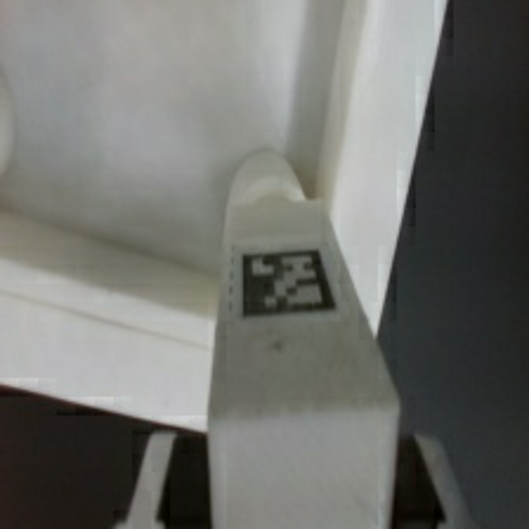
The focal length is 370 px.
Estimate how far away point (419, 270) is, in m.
0.172
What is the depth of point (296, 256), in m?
0.089
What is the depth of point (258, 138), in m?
0.148
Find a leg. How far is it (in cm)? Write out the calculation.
Pixel: (289, 331)
Endpoints: (216, 341), (374, 341)
Size in pixels = 374 − 216 = 158 px
True size ≈ 3.0 cm
Distance = focal length × true size / size in pixels = 370 × 3.0 / 158 = 7.0 cm
